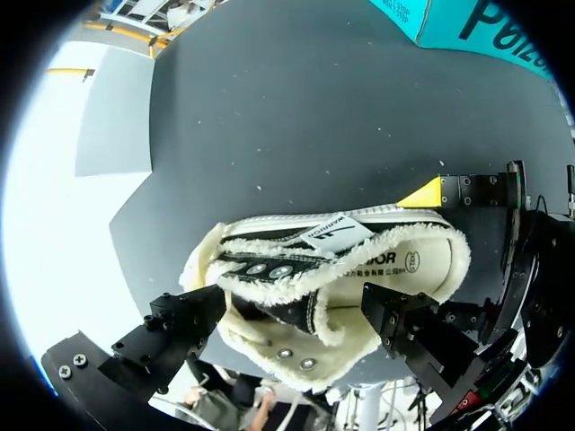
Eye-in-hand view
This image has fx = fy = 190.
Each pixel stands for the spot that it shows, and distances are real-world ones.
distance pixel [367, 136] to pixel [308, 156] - 5.5 cm
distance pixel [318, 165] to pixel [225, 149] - 10.3 cm
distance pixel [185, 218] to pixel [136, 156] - 14.0 cm
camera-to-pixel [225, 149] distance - 18.5 cm
